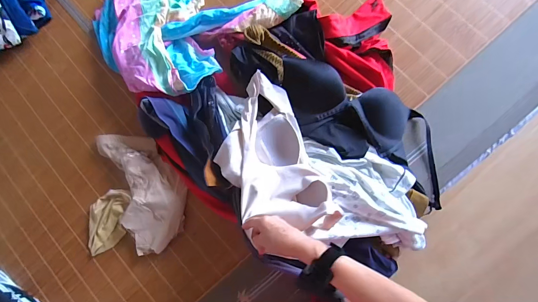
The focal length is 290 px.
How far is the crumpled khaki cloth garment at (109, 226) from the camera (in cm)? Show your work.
Opposite edges: (110, 189), (102, 253)
Physical size ≈ 17.2 cm
Apparent size = √((110 − 102)² + (253 − 189)²) = 64 px
Distance from the camera = focal length × physical size ÷ apparent size = 290 × 17.2 ÷ 64 = 77.9 cm
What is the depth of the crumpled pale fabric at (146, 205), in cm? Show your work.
Opposite edges: (121, 135), (158, 254)
Physical size ≈ 32.6 cm
Apparent size = √((158 − 121)² + (254 − 135)²) = 125 px
Distance from the camera = focal length × physical size ÷ apparent size = 290 × 32.6 ÷ 125 = 75.6 cm
